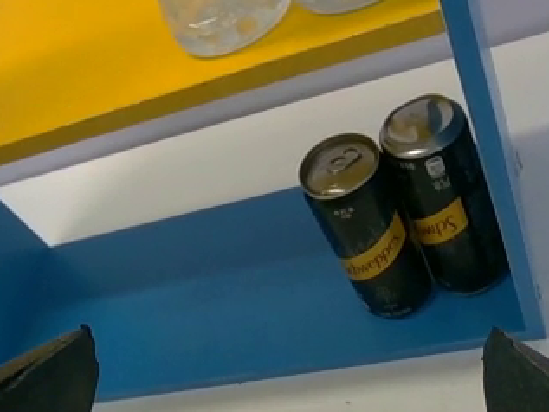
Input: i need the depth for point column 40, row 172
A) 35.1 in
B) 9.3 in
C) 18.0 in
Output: A
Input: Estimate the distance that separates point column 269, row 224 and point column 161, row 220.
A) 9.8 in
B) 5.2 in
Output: B
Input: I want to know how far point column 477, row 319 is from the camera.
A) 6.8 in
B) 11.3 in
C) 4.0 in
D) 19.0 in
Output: D
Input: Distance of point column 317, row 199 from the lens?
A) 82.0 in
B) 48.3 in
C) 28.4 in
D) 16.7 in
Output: D
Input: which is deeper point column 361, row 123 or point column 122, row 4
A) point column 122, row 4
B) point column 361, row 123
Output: B
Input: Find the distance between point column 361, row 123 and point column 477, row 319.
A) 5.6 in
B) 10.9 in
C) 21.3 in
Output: B
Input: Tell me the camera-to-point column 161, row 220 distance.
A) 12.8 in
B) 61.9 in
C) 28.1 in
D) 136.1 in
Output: C
